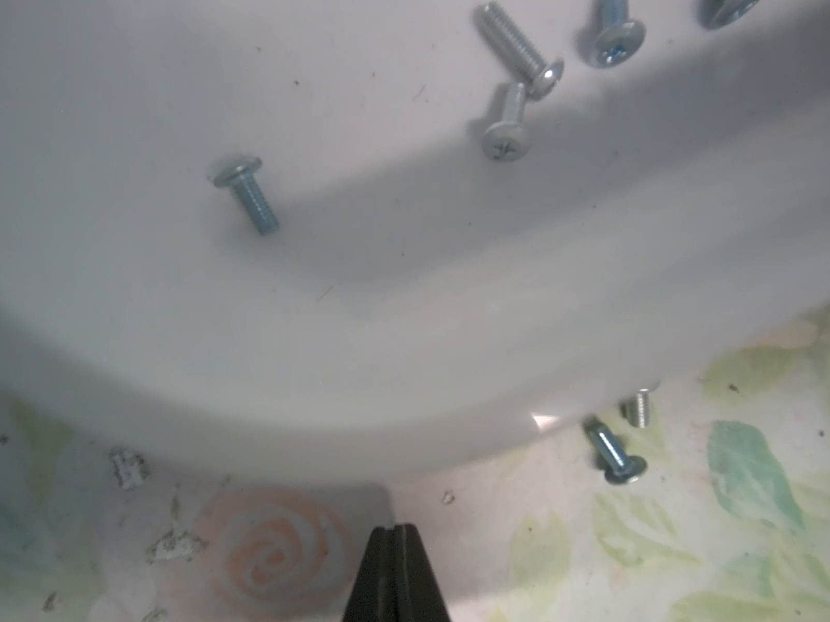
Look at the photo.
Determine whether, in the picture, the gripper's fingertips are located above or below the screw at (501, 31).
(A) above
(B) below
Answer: (B) below
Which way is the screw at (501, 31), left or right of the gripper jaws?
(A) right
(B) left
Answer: (A) right
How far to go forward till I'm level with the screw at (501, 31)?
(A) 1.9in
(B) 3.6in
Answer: (A) 1.9in
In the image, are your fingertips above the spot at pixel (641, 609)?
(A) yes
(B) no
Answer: (A) yes
